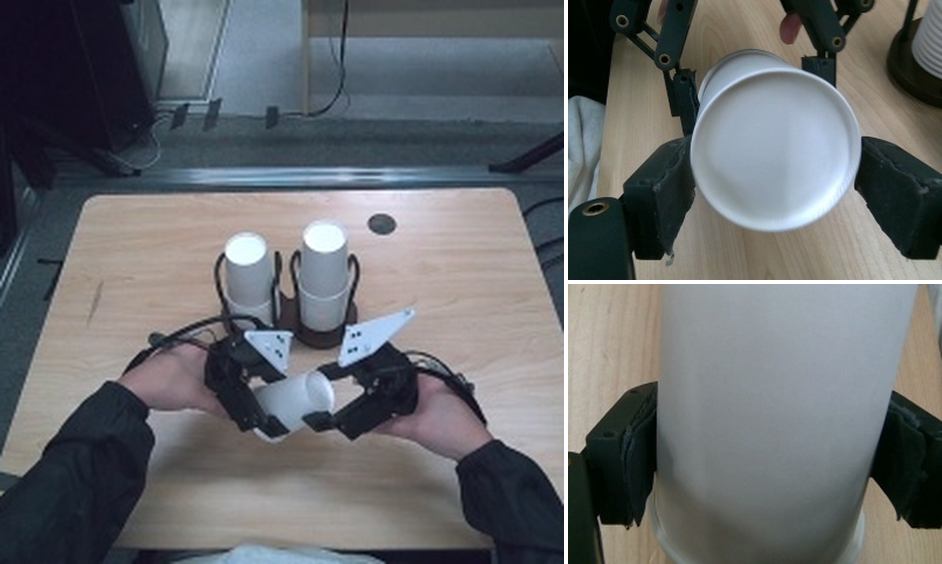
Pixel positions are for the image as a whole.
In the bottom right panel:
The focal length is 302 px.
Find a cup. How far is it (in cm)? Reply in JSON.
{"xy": [780, 372], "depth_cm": 5.8}
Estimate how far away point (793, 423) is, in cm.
6.2
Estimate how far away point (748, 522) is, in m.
0.072
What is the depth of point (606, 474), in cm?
6.9
